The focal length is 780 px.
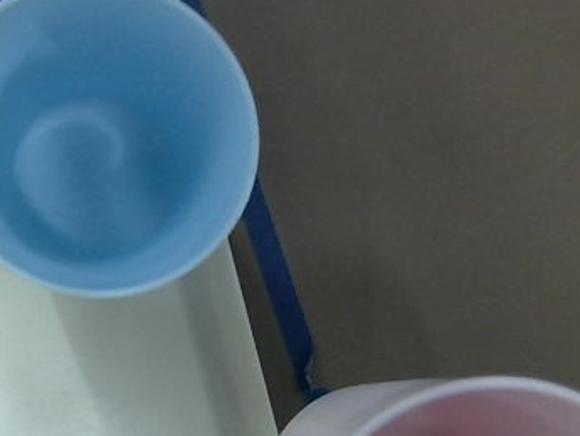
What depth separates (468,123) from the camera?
30.6cm

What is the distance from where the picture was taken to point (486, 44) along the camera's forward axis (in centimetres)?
31.0

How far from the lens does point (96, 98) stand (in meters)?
0.255

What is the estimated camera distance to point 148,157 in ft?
0.865

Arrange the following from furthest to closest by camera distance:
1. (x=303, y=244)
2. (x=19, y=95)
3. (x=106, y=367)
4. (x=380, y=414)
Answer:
(x=303, y=244), (x=106, y=367), (x=19, y=95), (x=380, y=414)

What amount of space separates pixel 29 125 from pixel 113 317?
0.069 meters

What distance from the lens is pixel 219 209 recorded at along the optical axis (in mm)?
201

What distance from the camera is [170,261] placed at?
19.7 cm

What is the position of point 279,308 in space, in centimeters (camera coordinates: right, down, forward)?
(-0.4, 3.3, 28.2)

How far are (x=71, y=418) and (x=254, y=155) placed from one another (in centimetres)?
12.4

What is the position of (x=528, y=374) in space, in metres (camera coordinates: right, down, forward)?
(0.092, 0.060, 0.307)

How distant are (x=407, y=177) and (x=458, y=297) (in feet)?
0.161

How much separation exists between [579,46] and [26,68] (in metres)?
0.214

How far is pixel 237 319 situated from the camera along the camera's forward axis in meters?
0.273

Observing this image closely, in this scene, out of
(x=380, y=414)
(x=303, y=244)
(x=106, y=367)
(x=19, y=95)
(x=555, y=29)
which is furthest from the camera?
(x=555, y=29)

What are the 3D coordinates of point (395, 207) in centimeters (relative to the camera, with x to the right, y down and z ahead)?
(3.9, -0.3, 29.6)

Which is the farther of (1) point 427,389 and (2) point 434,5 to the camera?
(2) point 434,5

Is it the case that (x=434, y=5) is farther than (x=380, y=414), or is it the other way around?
(x=434, y=5)

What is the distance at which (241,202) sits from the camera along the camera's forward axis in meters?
0.190

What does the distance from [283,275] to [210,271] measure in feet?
0.093

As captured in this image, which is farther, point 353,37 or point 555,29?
point 555,29

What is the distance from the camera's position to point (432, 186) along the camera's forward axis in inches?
11.84

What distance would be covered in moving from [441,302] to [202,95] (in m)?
0.134
